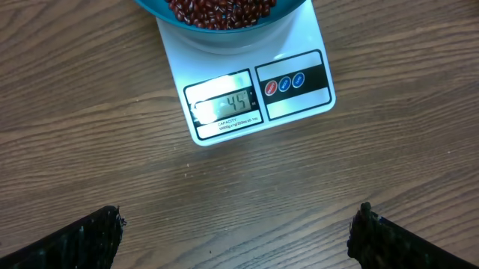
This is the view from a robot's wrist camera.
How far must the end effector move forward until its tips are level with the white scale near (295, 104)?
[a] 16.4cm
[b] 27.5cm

a

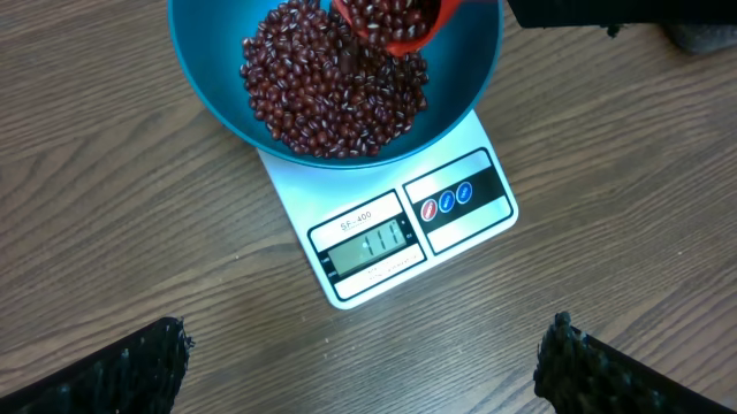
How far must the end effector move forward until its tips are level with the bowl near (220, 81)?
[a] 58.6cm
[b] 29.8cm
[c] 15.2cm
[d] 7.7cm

c

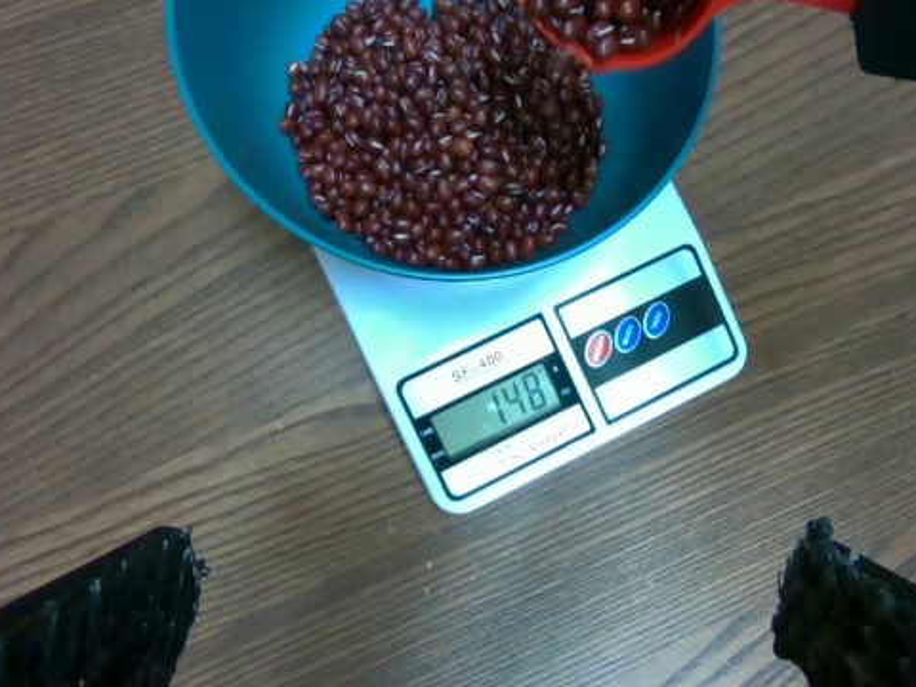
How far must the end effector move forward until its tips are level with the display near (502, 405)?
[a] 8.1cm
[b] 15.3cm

b

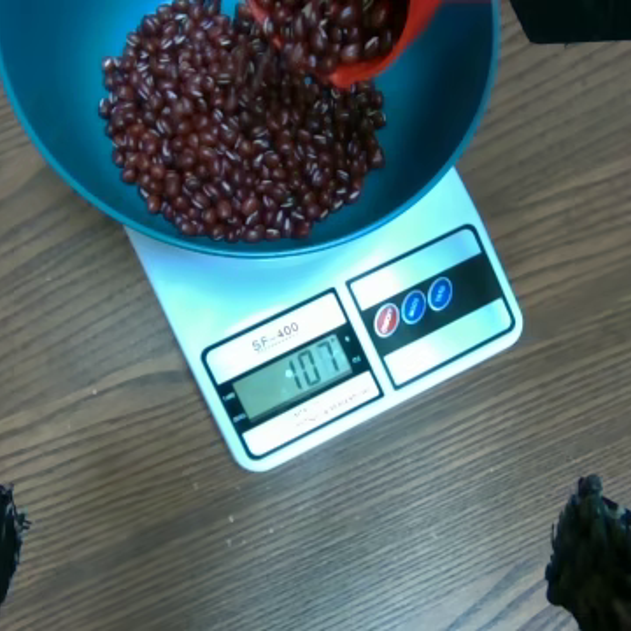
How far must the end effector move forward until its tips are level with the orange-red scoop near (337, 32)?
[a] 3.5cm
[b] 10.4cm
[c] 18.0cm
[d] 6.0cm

b

